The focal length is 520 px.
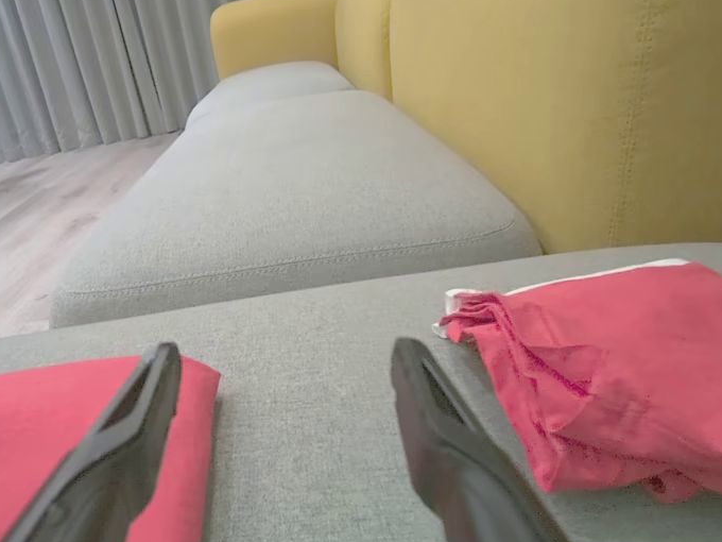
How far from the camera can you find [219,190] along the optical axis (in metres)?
0.681

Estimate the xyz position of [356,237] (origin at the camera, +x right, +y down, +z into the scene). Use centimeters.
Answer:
(-0.6, -3.5, 55.7)

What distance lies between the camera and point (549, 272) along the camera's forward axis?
41.1cm

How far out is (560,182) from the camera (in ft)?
1.946

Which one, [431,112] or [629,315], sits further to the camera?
[431,112]

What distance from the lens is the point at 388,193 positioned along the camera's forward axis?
624 mm

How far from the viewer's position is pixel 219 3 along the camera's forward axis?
3.224 m

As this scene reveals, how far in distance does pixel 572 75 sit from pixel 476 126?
0.889 feet

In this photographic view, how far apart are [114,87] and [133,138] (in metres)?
0.332

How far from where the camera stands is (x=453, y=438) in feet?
0.270

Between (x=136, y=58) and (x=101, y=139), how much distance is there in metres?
0.579

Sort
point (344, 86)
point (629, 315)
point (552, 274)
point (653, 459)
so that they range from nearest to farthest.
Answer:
1. point (653, 459)
2. point (629, 315)
3. point (552, 274)
4. point (344, 86)

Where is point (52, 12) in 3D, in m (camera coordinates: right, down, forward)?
(-1.889, -1.605, 3.068)

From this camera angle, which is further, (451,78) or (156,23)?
(156,23)

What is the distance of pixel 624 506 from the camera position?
198 millimetres

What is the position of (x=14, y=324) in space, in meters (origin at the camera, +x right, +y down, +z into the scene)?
(-0.849, 0.127, 1.164)

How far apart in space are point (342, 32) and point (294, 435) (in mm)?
2325

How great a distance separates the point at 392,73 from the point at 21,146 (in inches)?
118.95

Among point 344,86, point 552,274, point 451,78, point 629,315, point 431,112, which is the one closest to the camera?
point 629,315

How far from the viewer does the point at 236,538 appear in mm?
185

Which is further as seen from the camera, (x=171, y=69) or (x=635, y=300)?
(x=171, y=69)

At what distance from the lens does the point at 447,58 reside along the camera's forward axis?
953 millimetres

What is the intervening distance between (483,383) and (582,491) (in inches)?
2.77
